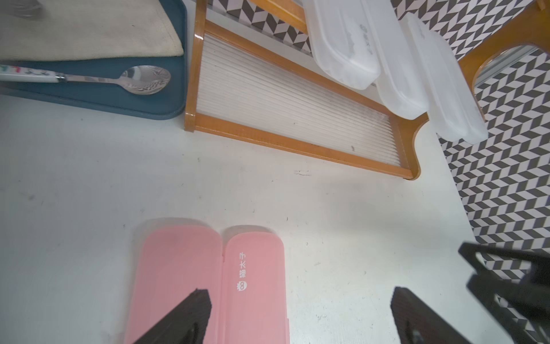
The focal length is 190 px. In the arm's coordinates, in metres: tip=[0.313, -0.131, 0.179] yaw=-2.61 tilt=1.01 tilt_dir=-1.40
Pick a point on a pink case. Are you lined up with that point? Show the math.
Pink case: pixel (182, 264)
Going straight down, the gripper lands at: (222, 285)
Offset right in the picture ≈ -0.045 m
Offset up in the picture ≈ 0.020 m
Picture right, in the arm's axes = (cos(yaw), sin(yaw)) = (cos(-2.61), sin(-2.61)) = (-0.862, -0.507)
Picture up, in the arm's axes = (-sin(yaw), cos(yaw)) = (0.507, -0.862)
Move = offset right × picture right + offset up × picture up = -0.045 × (-0.862, -0.507) + 0.020 × (0.507, -0.862) = (0.049, 0.006) m
New position = tip + move = (0.313, -0.131) + (0.049, 0.006) = (0.362, -0.125) m
Length of the move = √(0.049² + 0.006²) = 0.049 m
Lined up (within 0.02 m)? 0.049 ≥ 0.02, so no
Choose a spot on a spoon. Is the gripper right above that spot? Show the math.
Spoon: pixel (142, 79)
Going straight down, the gripper lands at: (222, 285)
Offset right in the picture ≈ -0.131 m
Offset up in the picture ≈ 0.211 m
Picture right, in the arm's axes = (cos(yaw), sin(yaw)) = (cos(-2.61), sin(-2.61)) = (-0.862, -0.507)
Picture up, in the arm's axes = (-sin(yaw), cos(yaw)) = (0.507, -0.862)
Move = offset right × picture right + offset up × picture up = -0.131 × (-0.862, -0.507) + 0.211 × (0.507, -0.862) = (0.220, -0.115) m
New position = tip + move = (0.313, -0.131) + (0.220, -0.115) = (0.533, -0.246) m
Length of the move = √(0.220² + (-0.115)²) = 0.248 m
Lined up (within 0.02 m)? 0.248 ≥ 0.02, so no
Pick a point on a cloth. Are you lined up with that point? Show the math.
Cloth: pixel (79, 29)
Going straight down, the gripper lands at: (222, 285)
Offset right in the picture ≈ -0.198 m
Offset up in the picture ≈ 0.244 m
Picture right, in the arm's axes = (cos(yaw), sin(yaw)) = (cos(-2.61), sin(-2.61)) = (-0.862, -0.507)
Picture up, in the arm's axes = (-sin(yaw), cos(yaw)) = (0.507, -0.862)
Move = offset right × picture right + offset up × picture up = -0.198 × (-0.862, -0.507) + 0.244 × (0.507, -0.862) = (0.294, -0.110) m
New position = tip + move = (0.313, -0.131) + (0.294, -0.110) = (0.607, -0.241) m
Length of the move = √(0.294² + (-0.110)²) = 0.314 m
Lined up (within 0.02 m)? 0.314 ≥ 0.02, so no
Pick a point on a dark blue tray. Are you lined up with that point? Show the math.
Dark blue tray: pixel (104, 97)
Going straight down, the gripper lands at: (222, 285)
Offset right in the picture ≈ -0.160 m
Offset up in the picture ≈ 0.181 m
Picture right, in the arm's axes = (cos(yaw), sin(yaw)) = (cos(-2.61), sin(-2.61)) = (-0.862, -0.507)
Picture up, in the arm's axes = (-sin(yaw), cos(yaw)) = (0.507, -0.862)
Move = offset right × picture right + offset up × picture up = -0.160 × (-0.862, -0.507) + 0.181 × (0.507, -0.862) = (0.230, -0.075) m
New position = tip + move = (0.313, -0.131) + (0.230, -0.075) = (0.543, -0.206) m
Length of the move = √(0.230² + (-0.075)²) = 0.242 m
Lined up (within 0.02 m)? 0.242 ≥ 0.02, so no
